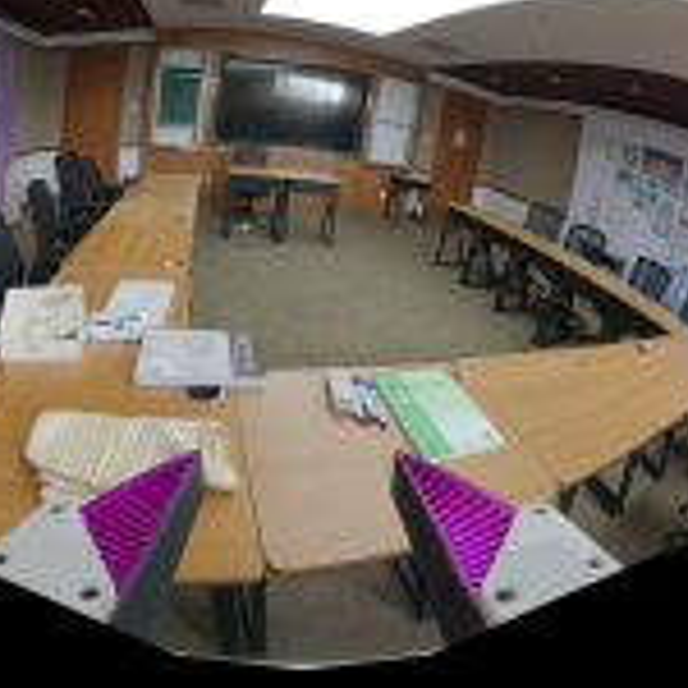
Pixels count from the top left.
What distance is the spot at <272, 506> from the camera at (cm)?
That's 58.4 cm.
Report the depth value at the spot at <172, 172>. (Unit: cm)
Estimated at 498.5 cm.
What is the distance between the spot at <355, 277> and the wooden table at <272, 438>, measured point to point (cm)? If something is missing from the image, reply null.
approx 313.0 cm
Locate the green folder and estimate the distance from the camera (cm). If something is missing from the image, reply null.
<438, 410>, 86.7 cm
